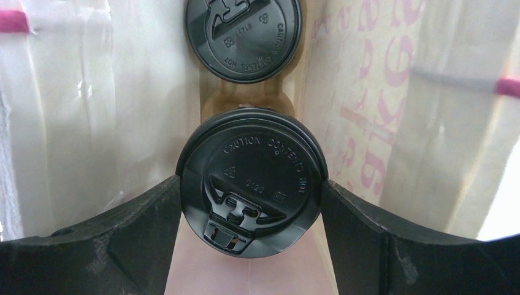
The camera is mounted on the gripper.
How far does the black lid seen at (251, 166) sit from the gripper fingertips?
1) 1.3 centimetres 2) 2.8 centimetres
1) 1.3 centimetres

